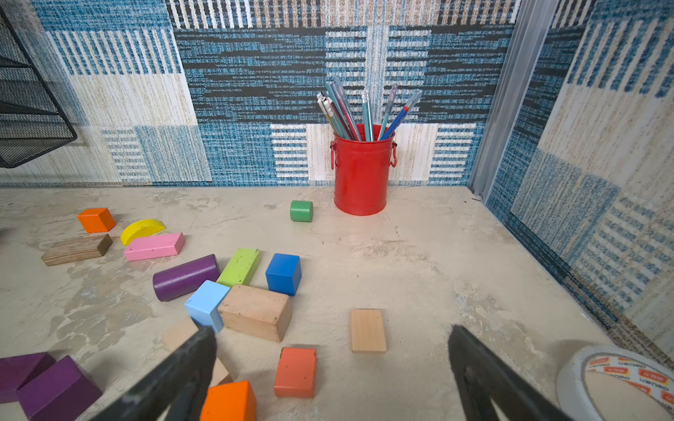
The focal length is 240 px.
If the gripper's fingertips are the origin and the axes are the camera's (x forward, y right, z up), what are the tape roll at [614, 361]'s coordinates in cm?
(9.5, 22.6, -6.4)
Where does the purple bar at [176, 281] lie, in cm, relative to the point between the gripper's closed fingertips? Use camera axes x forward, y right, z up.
(15.5, -16.6, -2.1)
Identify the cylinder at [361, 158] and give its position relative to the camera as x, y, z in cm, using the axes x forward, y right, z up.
(34.1, 4.1, 6.8)
